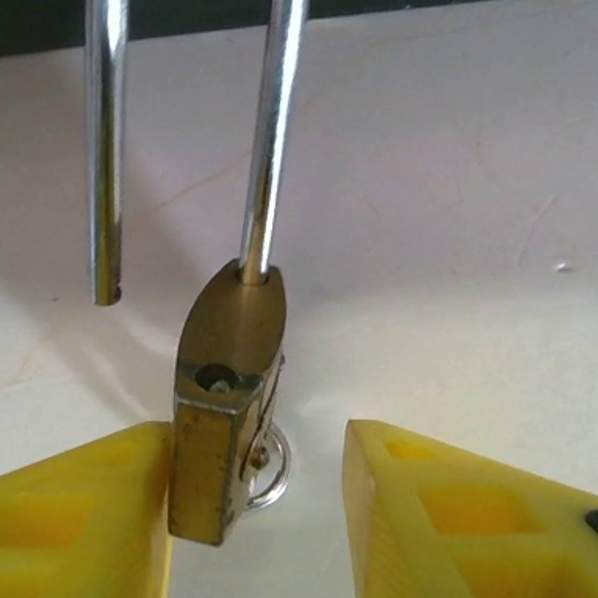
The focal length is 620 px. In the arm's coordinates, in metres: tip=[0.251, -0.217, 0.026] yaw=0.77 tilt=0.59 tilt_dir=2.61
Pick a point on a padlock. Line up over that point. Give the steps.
Padlock: pixel (224, 399)
Going straight down, the gripper lands at: (258, 453)
Offset right in the picture: about 0.000 m
Offset up in the picture: about 0.011 m
Picture right, in the arm's axes = (cos(yaw), sin(yaw)) = (cos(0.77), sin(0.77)) = (0.718, 0.696)
Picture up, in the arm's axes = (-sin(yaw), cos(yaw)) = (-0.696, 0.718)
Move = offset right * picture right + offset up * picture up = 0.000 * (0.718, 0.696) + 0.011 * (-0.696, 0.718) = (-0.008, 0.008) m
New position = tip + move = (0.251, -0.217) + (-0.008, 0.008) = (0.243, -0.209) m
Length of the move = sqrt((-0.008)^2 + 0.008^2) = 0.011 m
Lined up before the move (within 0.02 m)? 0.011 < 0.02, so yes
